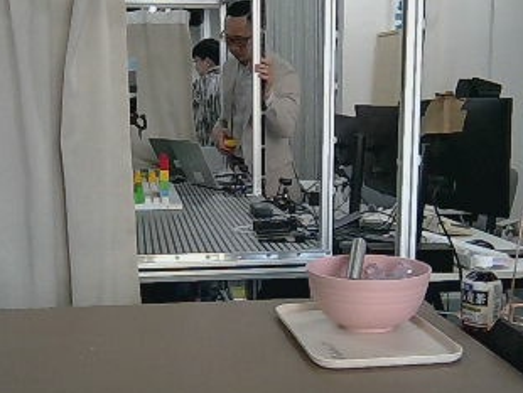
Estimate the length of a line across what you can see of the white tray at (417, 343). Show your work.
Physical size ~ 26.0 cm
Opposite edges: (291, 331), (460, 355)
Size in the image = sqrt((460 - 291)**2 + (355 - 331)**2) = 171 px
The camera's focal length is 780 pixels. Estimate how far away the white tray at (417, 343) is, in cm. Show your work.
Distance = focal length * physical size / size in the image = 780 * 26.0 / 171 = 118.6 cm
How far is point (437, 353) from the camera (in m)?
1.128
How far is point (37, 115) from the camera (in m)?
1.905
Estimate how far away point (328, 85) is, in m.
2.059
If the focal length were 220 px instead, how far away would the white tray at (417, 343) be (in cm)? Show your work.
Distance = focal length * physical size / size in the image = 220 * 26.0 / 171 = 33.5 cm
